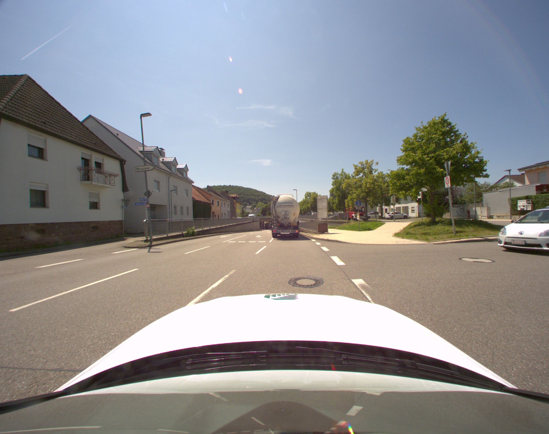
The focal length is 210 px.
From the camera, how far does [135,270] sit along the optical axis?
20.5 ft

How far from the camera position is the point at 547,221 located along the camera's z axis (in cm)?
665

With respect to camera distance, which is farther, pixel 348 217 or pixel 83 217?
pixel 348 217

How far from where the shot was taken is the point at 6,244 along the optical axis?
10.5 m

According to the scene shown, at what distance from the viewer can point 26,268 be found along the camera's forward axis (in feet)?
23.1

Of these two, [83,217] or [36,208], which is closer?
[36,208]

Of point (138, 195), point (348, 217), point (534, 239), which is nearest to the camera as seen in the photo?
point (534, 239)

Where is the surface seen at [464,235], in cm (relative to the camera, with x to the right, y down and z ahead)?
(953, 100, 1052)

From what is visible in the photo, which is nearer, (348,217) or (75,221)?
(75,221)

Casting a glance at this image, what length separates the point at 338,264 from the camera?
643 centimetres

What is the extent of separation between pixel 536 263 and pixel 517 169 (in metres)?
35.8

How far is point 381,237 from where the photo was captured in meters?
14.1

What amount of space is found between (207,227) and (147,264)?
60.9 ft

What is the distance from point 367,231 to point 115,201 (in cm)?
2236

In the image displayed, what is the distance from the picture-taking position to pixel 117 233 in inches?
717

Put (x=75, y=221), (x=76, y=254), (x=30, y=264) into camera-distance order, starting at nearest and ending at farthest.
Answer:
(x=30, y=264) < (x=76, y=254) < (x=75, y=221)

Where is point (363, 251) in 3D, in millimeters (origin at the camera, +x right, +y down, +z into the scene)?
(3594, 1491, 8620)

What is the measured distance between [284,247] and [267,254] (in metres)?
2.26

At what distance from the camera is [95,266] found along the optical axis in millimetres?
7011

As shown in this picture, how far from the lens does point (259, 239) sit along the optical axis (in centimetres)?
1799

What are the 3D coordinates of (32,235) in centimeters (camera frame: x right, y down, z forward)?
(-1397, 112, 1165)

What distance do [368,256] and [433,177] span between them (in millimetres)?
11073

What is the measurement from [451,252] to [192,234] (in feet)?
63.9
